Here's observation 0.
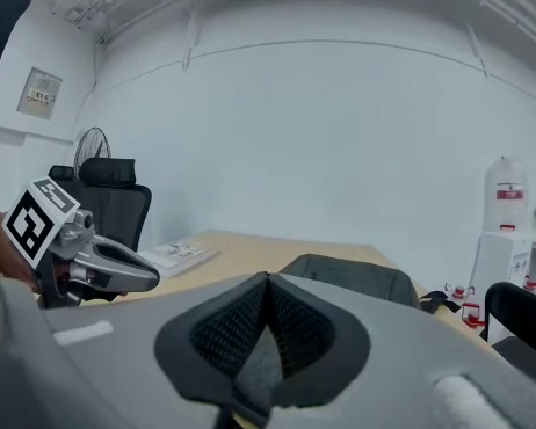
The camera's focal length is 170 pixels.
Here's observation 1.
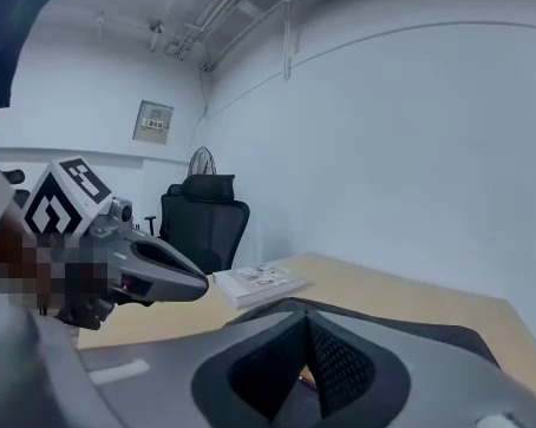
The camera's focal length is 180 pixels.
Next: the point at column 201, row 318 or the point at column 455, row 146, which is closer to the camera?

The point at column 201, row 318.

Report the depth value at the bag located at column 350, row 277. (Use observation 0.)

391 mm.

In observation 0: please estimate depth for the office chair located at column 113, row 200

753 mm.

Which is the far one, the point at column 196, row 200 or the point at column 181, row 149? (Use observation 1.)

The point at column 181, row 149.

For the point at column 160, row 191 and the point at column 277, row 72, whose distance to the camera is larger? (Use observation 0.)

The point at column 160, row 191.

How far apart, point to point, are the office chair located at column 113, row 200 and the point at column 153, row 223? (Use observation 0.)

529 mm.

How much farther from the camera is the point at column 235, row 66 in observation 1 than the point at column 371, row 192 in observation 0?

1056 mm.

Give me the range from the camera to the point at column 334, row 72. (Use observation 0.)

818 mm.

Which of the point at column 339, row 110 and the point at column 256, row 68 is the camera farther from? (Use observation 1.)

The point at column 256, row 68.

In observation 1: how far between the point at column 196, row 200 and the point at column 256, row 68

1482 mm.

